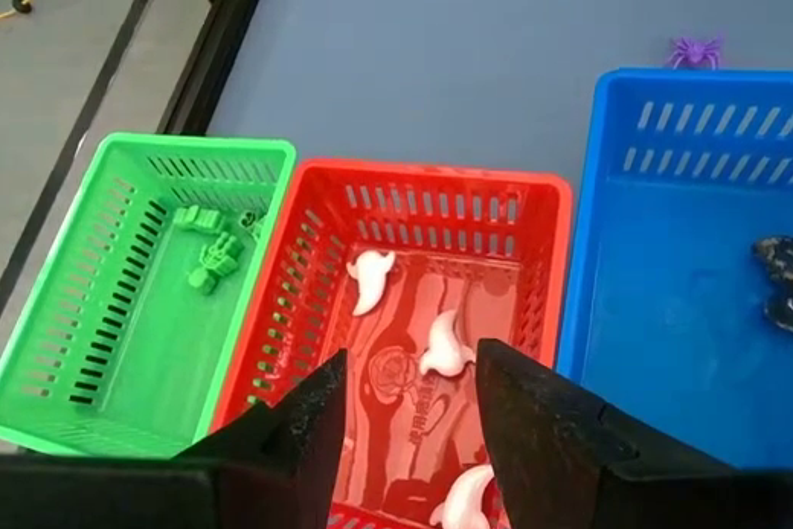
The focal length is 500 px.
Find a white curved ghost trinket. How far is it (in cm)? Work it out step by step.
Location: (369, 269)
Edges: (370, 250), (370, 310)
Apparent size = 310 - 250 = 60 px
Actual size: about 2.9 cm
Depth = focal length * actual size / apparent size = 500 * 2.9 / 60 = 24.2 cm
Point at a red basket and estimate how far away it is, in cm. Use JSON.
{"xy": [470, 223], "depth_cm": 21.4}
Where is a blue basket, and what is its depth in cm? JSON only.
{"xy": [711, 173], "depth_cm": 21.4}
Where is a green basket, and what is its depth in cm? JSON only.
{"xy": [104, 387], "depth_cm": 25.8}
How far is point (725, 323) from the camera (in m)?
0.198
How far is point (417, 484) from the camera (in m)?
0.207
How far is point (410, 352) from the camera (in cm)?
22.7
